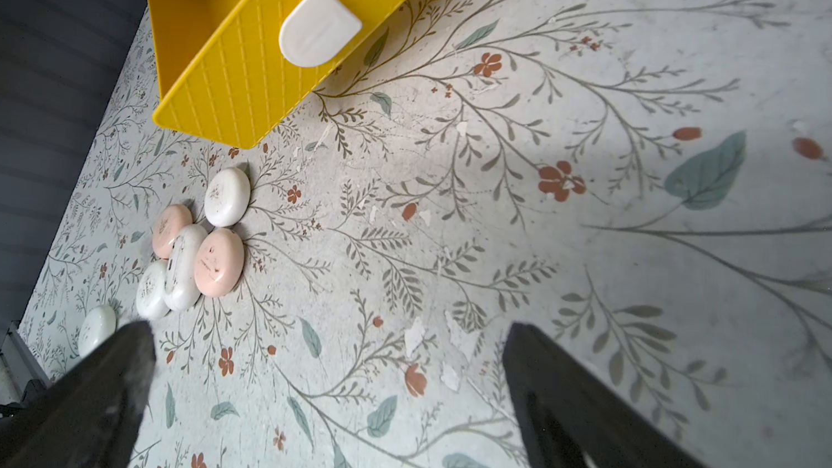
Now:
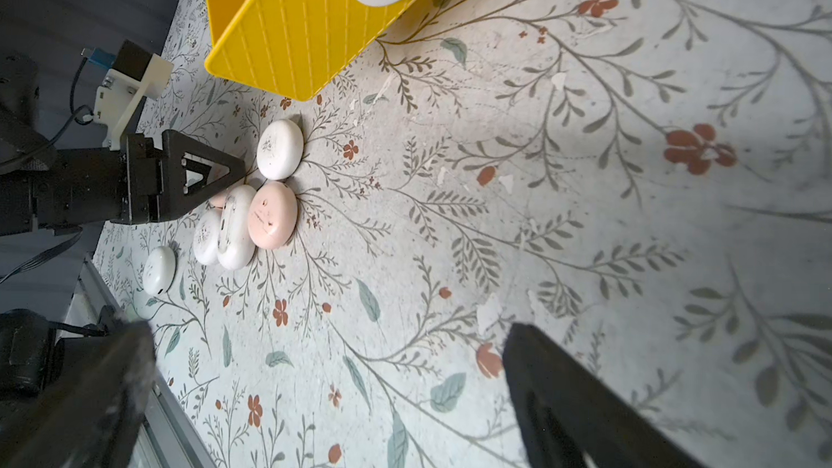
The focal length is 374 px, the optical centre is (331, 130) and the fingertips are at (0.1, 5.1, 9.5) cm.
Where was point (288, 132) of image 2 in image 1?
[236, 180]
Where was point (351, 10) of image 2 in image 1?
[286, 69]
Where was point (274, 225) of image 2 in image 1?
[220, 271]
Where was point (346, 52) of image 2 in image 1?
[284, 105]
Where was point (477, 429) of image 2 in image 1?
[408, 448]
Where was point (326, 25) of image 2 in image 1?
[265, 82]
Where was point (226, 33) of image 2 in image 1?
[173, 88]
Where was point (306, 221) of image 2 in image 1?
[252, 266]
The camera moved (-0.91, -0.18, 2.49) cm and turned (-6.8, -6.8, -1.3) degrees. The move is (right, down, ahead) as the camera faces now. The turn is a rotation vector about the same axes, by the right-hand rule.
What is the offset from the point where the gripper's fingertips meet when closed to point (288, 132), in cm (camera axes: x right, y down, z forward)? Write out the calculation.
Same point in image 1: (236, 180)
Lens distortion: small
With the camera's turn undone = (236, 180) rotated by (6.8, 6.8, 1.3) degrees = (282, 133)
Disparity in x = 282 - 288 = -6 px, too small to triangulate
Depth by eye ~ 30.6 cm
Right of the camera = (x - centre x) * depth / focal length = (288 - 331) * 30.6 / 374 = -3.5 cm
Down from the camera = (y - centre y) * depth / focal length = (132 - 130) * 30.6 / 374 = 0.2 cm
From the fingertips = (right, down, depth) - fingertips = (-3.5, 0.2, 30.6) - (0.1, 5.1, 9.5) = (-3.6, -4.9, 21.1) cm
Would closing now pinch that exact spot? no
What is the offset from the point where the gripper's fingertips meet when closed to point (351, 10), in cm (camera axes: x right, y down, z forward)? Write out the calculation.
Same point in image 1: (286, 69)
Lens distortion: small
With the camera's turn undone = (286, 69) rotated by (6.8, 6.8, 1.3) degrees = (332, 22)
Disparity in x = 332 - 351 = -19 px
Pixels from centre = 332 - 331 = 1 px
Depth = (focal length * move right - pixels from centre * move ahead) / disparity = (374 * (-0.91) - 1 * 2.49) / (-19) = (-340.34 - 2.49) / (-19) = -342.83 / (-19) = 18.0 cm
Right of the camera ~ 1.0 cm
Down from the camera ~ -5.4 cm
From the fingertips = (right, down, depth) - fingertips = (1.0, -5.4, 18.0) - (0.1, 5.1, 9.5) = (0.9, -10.5, 8.5) cm
Would closing now pinch that exact spot? no
